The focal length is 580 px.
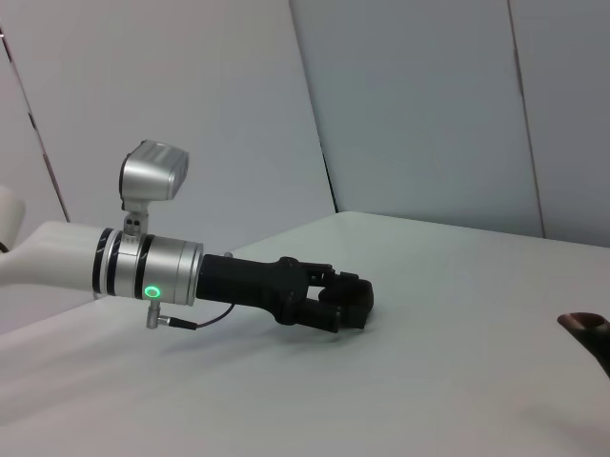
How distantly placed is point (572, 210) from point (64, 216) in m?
0.631

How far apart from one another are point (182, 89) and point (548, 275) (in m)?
0.560

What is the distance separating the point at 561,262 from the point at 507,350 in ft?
0.567

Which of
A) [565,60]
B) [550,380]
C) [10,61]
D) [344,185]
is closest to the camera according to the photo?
[550,380]

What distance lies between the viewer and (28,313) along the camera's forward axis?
0.768 metres

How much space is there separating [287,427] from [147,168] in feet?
0.701

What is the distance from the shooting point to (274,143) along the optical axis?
0.912 m

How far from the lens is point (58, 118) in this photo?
767 millimetres

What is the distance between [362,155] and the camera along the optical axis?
878mm

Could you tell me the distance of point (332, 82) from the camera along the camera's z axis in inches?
34.54

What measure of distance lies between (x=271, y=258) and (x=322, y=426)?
433 millimetres

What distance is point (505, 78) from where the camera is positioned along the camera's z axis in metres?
0.619

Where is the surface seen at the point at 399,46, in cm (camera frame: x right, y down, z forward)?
(11.2, -23.3, 73.5)

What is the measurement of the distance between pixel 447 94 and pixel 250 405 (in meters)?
0.447

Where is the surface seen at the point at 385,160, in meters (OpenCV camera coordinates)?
(0.107, -0.101, 0.836)

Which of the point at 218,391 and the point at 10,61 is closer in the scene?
the point at 218,391

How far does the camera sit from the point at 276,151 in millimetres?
915

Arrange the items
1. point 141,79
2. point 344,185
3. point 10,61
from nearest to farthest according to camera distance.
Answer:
1. point 10,61
2. point 141,79
3. point 344,185

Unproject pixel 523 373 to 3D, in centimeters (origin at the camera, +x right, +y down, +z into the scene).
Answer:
(14.1, 9.6, 38.8)

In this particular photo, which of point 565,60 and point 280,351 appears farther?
point 565,60

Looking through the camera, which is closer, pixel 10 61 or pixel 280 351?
pixel 280 351

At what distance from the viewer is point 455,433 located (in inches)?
13.54

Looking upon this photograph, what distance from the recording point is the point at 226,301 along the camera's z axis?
1.628ft
